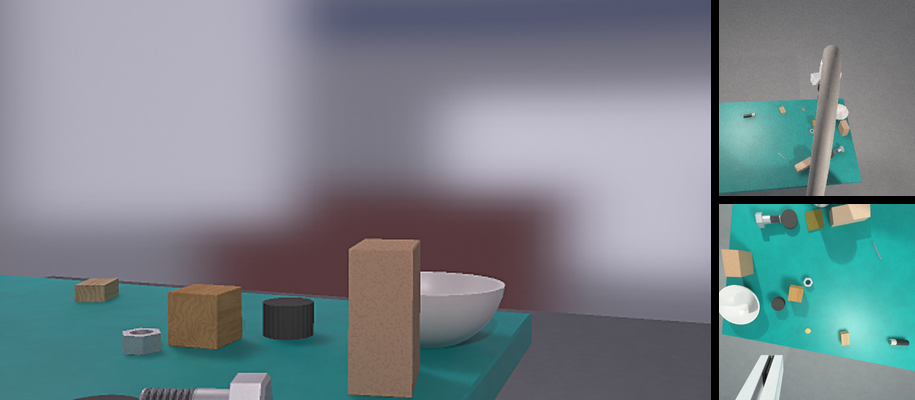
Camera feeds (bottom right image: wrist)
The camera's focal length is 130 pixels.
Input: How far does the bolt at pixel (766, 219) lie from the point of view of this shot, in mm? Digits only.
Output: 330
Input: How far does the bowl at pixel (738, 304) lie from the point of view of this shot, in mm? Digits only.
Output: 408
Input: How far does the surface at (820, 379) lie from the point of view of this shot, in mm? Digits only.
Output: 1586
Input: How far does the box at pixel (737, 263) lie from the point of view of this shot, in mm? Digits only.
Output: 297
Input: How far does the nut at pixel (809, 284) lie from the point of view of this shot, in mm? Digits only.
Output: 406
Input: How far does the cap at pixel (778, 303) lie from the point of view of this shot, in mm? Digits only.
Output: 399
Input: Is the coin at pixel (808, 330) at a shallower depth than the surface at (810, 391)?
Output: Yep.
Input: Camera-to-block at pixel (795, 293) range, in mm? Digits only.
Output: 380
